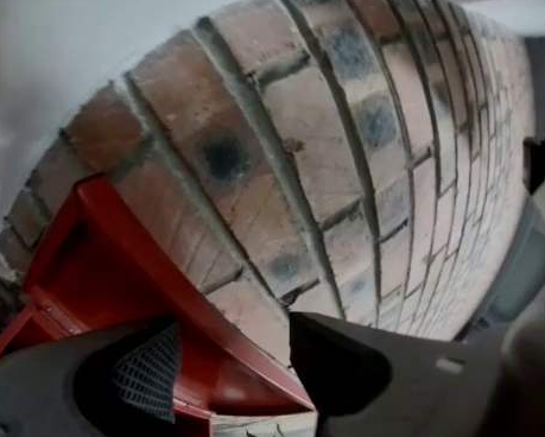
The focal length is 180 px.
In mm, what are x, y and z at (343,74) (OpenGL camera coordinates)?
(56, 105, -111)

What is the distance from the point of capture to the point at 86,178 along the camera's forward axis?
0.079m

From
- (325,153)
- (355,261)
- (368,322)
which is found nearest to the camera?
(325,153)

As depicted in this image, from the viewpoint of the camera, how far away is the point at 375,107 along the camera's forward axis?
0.128 metres

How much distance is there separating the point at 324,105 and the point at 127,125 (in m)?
0.132

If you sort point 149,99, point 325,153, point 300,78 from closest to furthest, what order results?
point 149,99
point 300,78
point 325,153

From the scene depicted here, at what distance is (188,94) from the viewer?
8.8cm

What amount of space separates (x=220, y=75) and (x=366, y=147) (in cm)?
12.1

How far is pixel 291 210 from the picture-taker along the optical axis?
0.455 ft

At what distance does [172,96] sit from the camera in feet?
0.280

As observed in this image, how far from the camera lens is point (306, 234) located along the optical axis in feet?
0.500

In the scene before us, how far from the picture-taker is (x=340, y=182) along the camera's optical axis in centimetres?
14.3

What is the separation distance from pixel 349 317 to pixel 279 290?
14.5cm

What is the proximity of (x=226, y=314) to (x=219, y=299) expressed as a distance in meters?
0.024

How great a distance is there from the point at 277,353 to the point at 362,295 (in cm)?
14.6

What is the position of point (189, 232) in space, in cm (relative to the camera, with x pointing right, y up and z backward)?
(-6.0, -1.0, -12.0)

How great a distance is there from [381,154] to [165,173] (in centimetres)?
17.3

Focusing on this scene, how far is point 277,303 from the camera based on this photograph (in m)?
0.177

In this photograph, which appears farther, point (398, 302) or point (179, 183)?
point (398, 302)

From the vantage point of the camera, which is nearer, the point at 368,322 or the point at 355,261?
the point at 355,261

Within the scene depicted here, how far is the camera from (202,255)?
130mm

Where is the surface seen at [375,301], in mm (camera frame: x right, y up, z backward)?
(157, -119, -240)

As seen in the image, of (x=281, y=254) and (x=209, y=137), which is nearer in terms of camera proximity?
(x=209, y=137)
